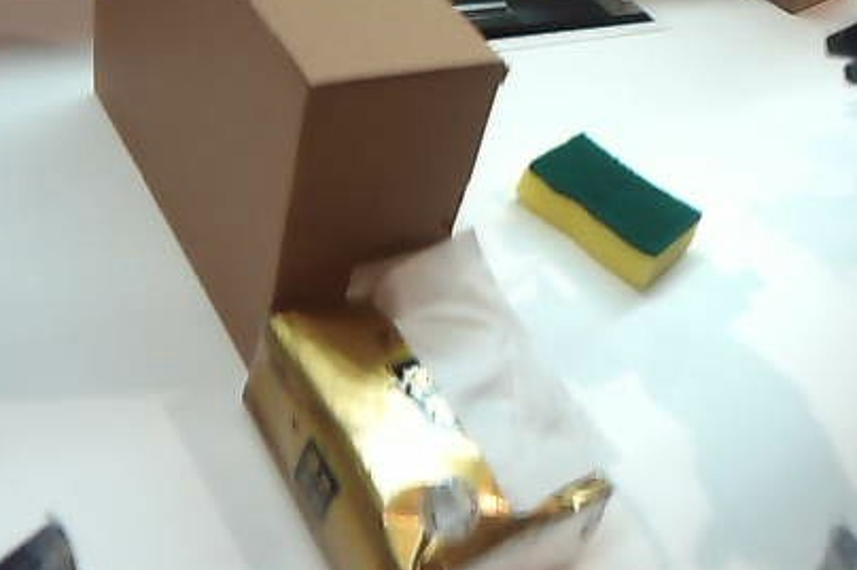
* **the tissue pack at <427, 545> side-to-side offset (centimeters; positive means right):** -3.3
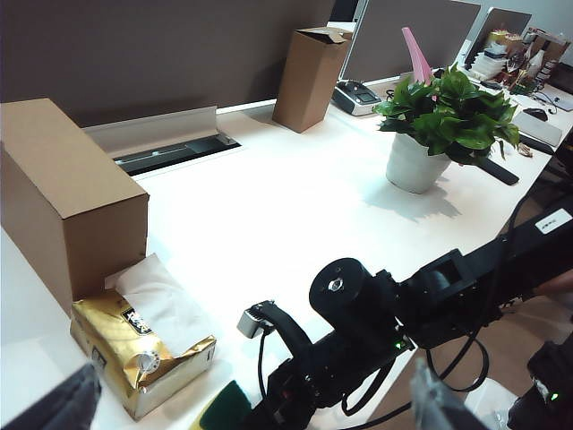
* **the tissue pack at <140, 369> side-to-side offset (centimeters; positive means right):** -14.8
